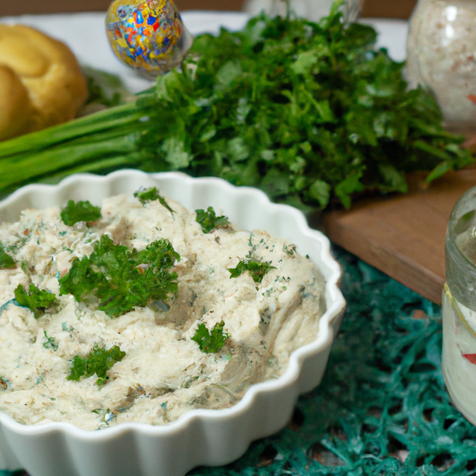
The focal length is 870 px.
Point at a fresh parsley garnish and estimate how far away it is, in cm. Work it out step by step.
Location: (122, 275)
Opposite edges: (60, 284), (179, 260)
Span in pixels = sqrt((179 - 60)^2 + (284 - 260)^2) = 121 px
Actual span: about 5.2 cm
Distance from the camera = focal length * actual span / span in pixels = 870 * 5.2 / 121 = 37.4 cm
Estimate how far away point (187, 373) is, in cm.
35.6
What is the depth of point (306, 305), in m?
0.383
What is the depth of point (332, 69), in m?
0.487
